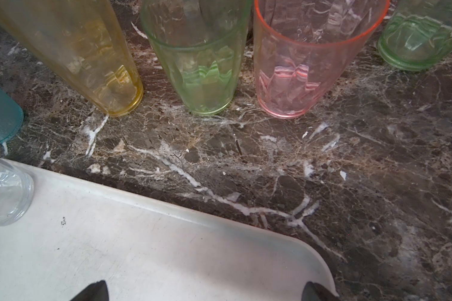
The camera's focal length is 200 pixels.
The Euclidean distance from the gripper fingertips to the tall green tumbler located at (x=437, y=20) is 271 millimetres.
